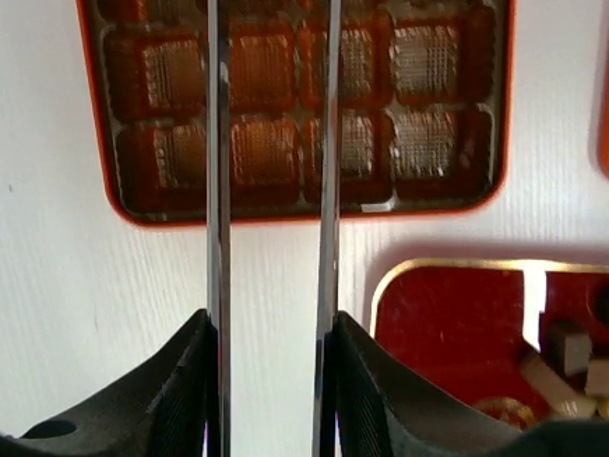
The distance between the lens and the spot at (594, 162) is 298 millimetres.
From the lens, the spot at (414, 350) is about 326 millimetres away.
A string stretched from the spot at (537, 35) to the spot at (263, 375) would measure 241 millimetres.
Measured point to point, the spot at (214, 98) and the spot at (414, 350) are 183 millimetres apart.
